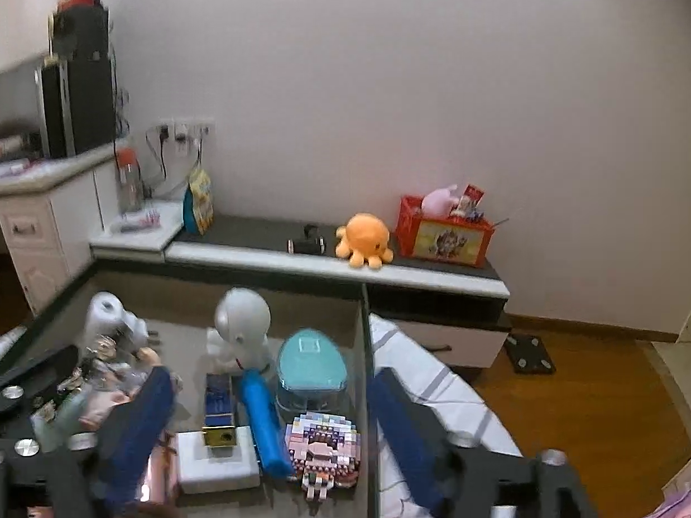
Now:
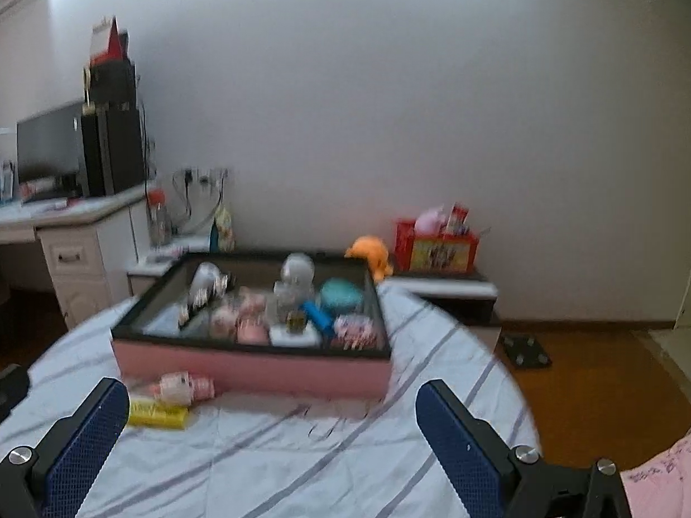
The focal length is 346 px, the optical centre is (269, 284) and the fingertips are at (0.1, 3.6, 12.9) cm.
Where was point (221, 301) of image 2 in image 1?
[104, 377]
